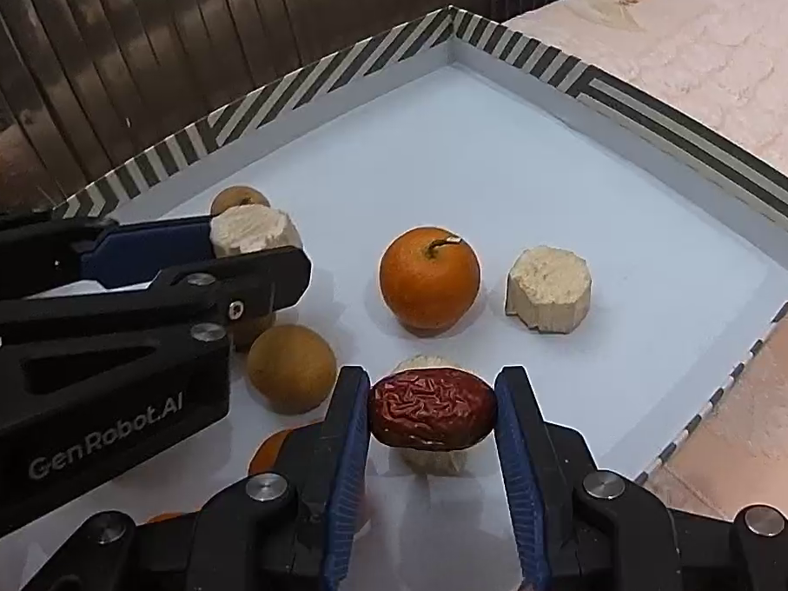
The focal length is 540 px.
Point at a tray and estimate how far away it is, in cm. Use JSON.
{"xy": [449, 119], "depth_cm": 25.8}
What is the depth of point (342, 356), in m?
0.177
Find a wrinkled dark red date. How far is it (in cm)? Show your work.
Pixel: (440, 410)
Edge pixels: (432, 368), (432, 449)
Span in the image = 449 − 368 = 81 px
Actual span ≈ 1.8 cm
Depth = focal length × actual span / span in the image = 540 × 1.8 / 81 = 12.0 cm
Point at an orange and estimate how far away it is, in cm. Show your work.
Pixel: (429, 268)
Edge pixels: (393, 241), (464, 313)
Span in the image = √((464 − 393)² + (313 − 241)²) = 101 px
Actual span ≈ 3.1 cm
Depth = focal length × actual span / span in the image = 540 × 3.1 / 101 = 16.6 cm
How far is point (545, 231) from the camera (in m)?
0.203
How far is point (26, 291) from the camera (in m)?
0.124
